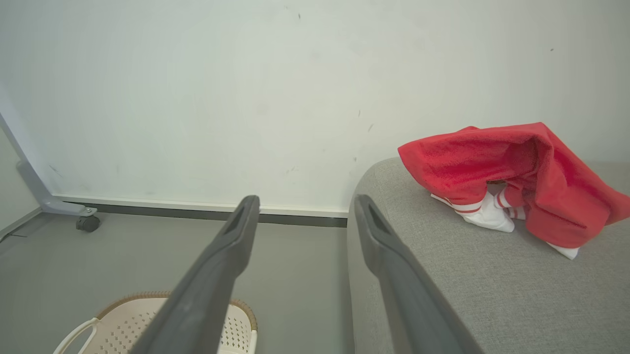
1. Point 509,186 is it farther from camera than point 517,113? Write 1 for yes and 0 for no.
0
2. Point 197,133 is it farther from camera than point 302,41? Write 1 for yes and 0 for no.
1
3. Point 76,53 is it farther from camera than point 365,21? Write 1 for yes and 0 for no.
1
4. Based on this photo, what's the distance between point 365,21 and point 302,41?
0.139 m
